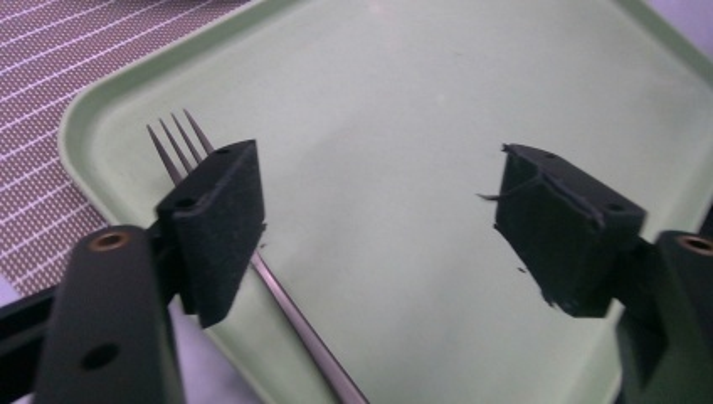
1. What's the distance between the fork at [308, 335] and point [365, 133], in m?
Approx. 0.107m.
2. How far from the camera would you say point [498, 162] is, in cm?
Approx. 21.4cm.
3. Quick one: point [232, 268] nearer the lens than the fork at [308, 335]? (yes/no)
Yes.
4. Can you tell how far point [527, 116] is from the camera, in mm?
Approx. 231mm.
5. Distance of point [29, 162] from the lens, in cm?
Approx. 15.8cm.
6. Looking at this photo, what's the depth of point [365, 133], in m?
Approx. 0.199m.
